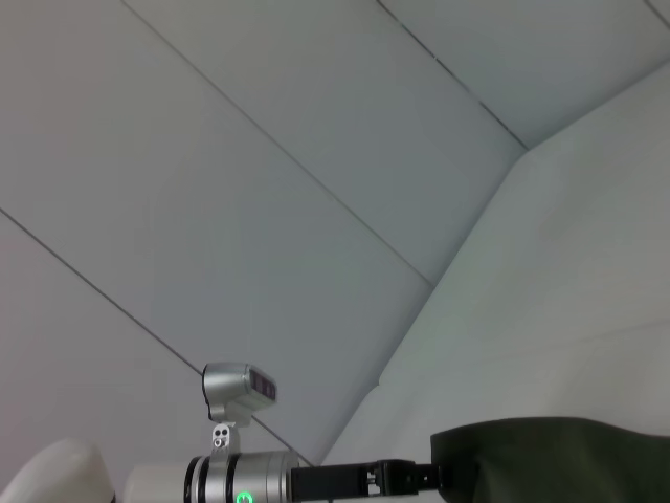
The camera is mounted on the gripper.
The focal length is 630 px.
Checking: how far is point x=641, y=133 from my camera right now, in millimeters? 892 millimeters.
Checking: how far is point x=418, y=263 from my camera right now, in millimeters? 1179 millimeters.
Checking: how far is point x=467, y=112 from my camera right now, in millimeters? 1320 millimeters.
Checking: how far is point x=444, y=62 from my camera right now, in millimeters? 1300 millimeters.
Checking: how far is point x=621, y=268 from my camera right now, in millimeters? 672 millimeters.
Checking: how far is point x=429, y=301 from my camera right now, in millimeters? 1131 millimeters.
